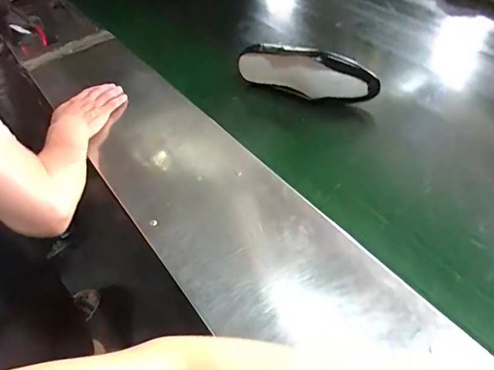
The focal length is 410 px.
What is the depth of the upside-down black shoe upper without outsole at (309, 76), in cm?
81.5
